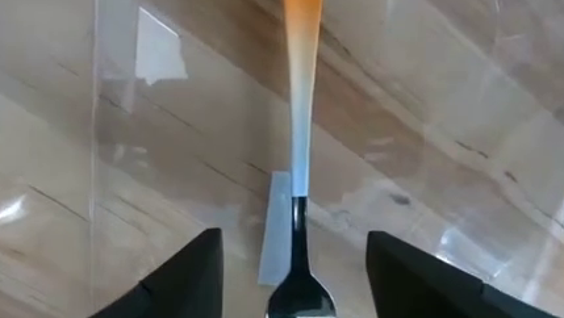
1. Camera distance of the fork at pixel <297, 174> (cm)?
11.6
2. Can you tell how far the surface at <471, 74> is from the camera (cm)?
12.6
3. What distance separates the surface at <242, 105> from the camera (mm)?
121
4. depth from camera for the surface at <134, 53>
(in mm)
114
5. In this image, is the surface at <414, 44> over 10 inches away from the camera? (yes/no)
No.
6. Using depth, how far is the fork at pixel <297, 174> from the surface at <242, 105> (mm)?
25
